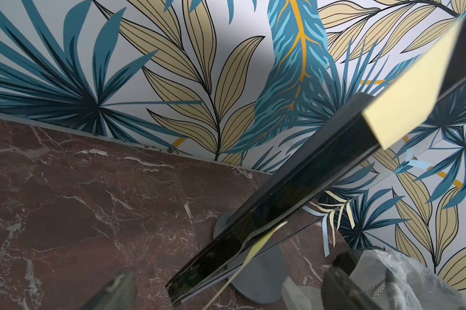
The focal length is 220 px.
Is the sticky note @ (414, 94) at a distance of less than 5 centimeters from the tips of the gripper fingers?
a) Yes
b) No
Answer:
b) No
